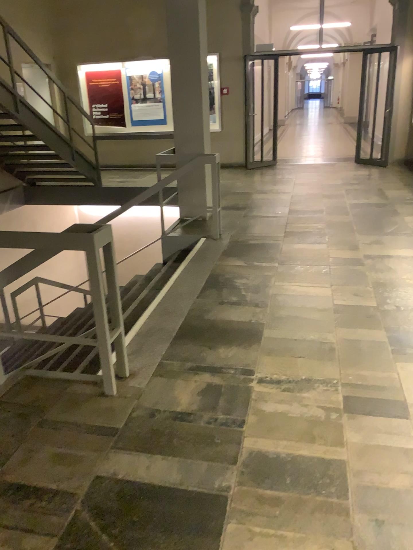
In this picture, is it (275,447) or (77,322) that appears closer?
(275,447)

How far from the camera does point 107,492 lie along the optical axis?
1845 mm

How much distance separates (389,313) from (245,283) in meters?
1.17

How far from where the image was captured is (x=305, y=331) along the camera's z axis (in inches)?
121

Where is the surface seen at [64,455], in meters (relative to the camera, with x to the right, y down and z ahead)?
(-0.63, 0.84, 2.05)

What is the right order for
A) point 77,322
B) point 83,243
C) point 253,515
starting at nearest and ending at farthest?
point 253,515 → point 83,243 → point 77,322

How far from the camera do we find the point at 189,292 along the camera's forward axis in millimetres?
3777

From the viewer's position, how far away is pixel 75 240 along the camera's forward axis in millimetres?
2264

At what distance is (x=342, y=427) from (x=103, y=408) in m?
1.19

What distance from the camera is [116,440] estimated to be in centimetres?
213

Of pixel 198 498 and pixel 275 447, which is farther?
pixel 275 447

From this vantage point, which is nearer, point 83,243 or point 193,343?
point 83,243

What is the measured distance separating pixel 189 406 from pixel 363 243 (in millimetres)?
3054

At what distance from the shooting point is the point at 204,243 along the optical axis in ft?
16.3

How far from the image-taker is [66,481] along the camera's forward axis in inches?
75.0

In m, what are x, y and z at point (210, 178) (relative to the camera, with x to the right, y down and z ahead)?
(0.06, -0.97, 4.88)

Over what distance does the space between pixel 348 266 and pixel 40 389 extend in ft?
9.23

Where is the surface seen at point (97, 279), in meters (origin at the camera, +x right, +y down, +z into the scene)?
(-0.56, 0.05, 2.35)

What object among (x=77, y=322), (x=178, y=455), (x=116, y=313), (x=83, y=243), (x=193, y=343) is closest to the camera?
(x=178, y=455)

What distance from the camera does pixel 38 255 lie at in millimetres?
2348

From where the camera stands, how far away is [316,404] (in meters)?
2.33

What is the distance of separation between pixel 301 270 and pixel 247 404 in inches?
77.7

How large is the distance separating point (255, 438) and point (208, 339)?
985 millimetres
